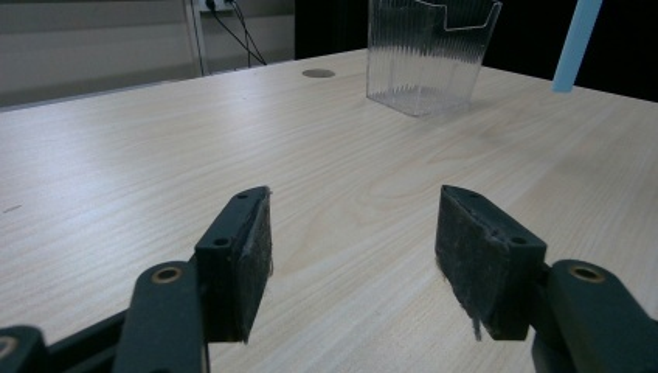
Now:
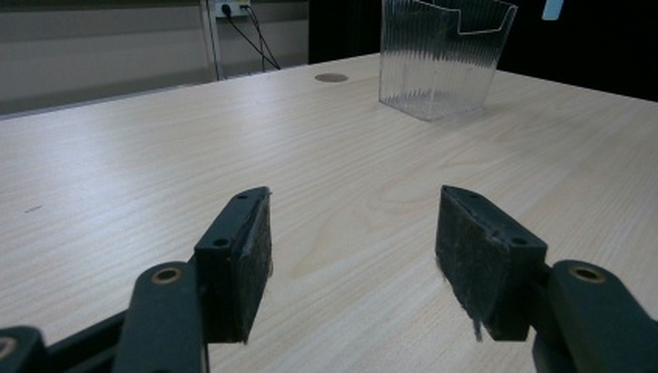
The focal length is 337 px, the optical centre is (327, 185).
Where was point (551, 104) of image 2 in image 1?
[535, 100]
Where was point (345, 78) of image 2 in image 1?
[332, 74]
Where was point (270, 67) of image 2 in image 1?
[256, 63]
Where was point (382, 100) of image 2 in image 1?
[369, 95]
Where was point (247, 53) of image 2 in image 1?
[232, 48]
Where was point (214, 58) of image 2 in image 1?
[199, 53]
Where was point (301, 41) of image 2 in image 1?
[287, 36]
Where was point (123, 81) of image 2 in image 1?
[104, 77]
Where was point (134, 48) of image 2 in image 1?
[115, 43]
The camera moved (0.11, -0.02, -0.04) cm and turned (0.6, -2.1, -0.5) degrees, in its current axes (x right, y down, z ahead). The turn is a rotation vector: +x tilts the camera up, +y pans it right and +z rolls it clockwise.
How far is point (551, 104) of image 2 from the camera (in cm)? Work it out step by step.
In image 1: (535, 100)
Lens distortion: small
Without the rotation = (535, 100) rotated by (-0.6, 2.1, 0.5) degrees = (553, 104)
Parallax in x = 553 - 551 = 2 px, too small to triangulate
Depth ≈ 40.4 cm
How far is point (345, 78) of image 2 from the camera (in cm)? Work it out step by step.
In image 1: (332, 74)
Lens distortion: small
Without the rotation = (332, 74) rotated by (-0.6, 2.1, 0.5) degrees = (345, 78)
Parallax in x = 345 - 345 = 0 px, too small to triangulate
Depth ≈ 49.0 cm
